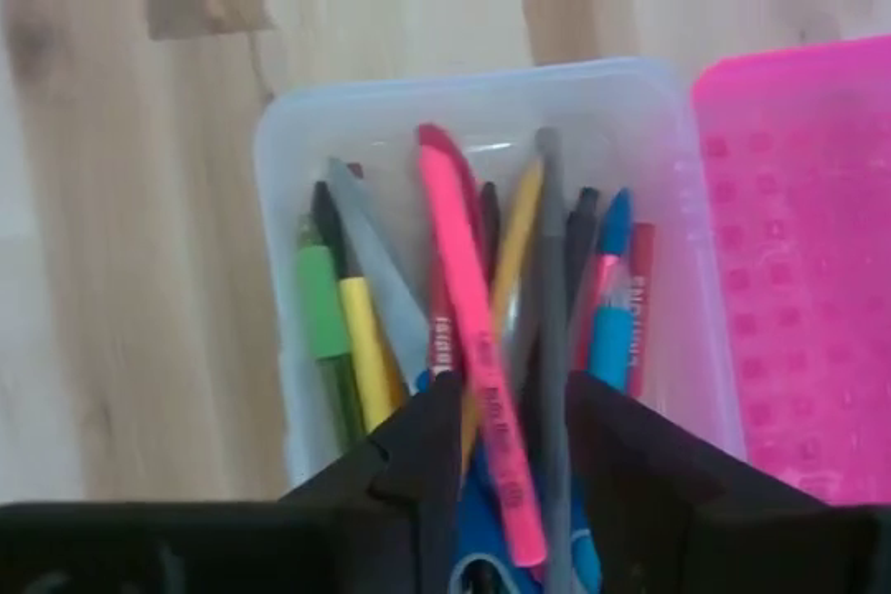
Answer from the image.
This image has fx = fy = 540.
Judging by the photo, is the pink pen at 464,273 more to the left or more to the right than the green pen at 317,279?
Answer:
right
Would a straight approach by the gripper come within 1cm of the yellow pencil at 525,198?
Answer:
no
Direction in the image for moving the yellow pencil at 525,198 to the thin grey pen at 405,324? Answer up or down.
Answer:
down
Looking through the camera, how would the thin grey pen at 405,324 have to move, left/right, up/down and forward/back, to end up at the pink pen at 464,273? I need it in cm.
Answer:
1.9cm right, 1.6cm up, 0.5cm back
